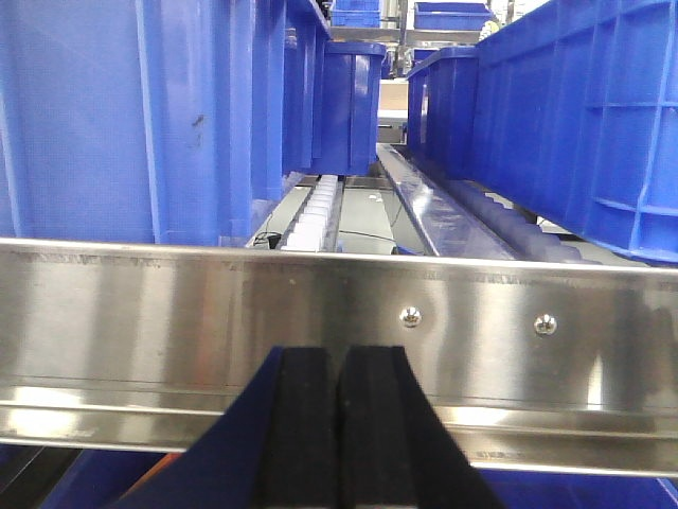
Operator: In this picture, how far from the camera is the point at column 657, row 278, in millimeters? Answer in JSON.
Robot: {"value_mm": 225}
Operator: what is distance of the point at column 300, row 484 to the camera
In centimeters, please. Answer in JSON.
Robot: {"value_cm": 7.2}
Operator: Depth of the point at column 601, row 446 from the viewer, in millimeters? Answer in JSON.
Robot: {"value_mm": 240}
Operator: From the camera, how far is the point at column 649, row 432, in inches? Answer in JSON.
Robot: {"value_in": 9.4}
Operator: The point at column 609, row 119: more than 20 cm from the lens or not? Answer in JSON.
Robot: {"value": true}
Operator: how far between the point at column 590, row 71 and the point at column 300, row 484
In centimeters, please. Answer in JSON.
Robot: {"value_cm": 33.5}
